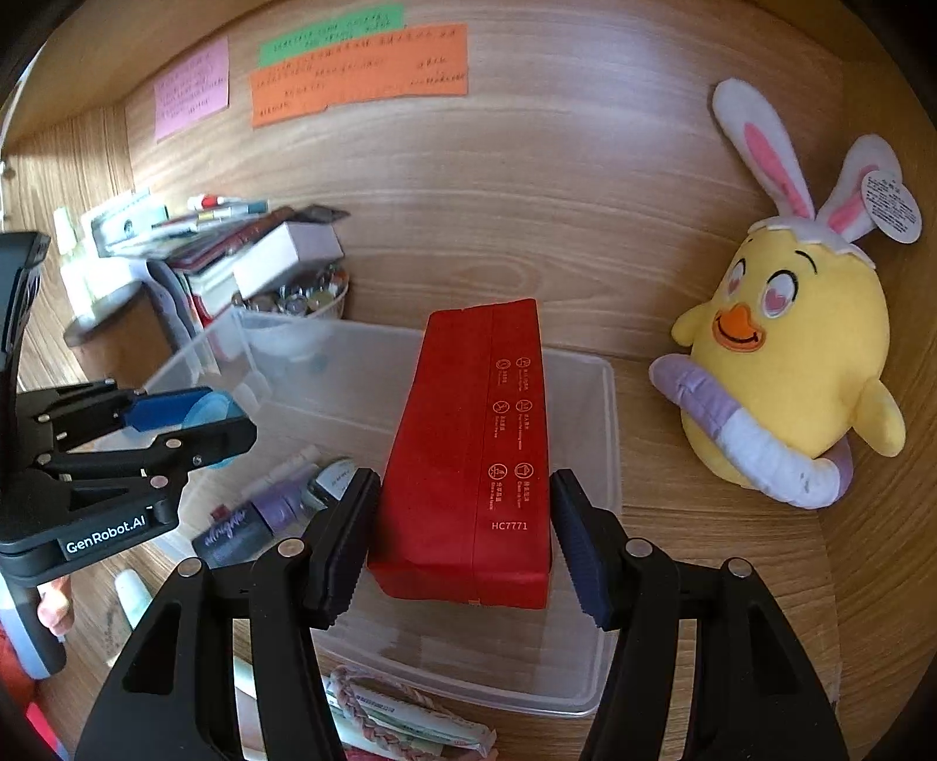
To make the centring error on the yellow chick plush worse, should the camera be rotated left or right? left
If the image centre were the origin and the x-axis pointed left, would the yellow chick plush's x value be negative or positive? negative
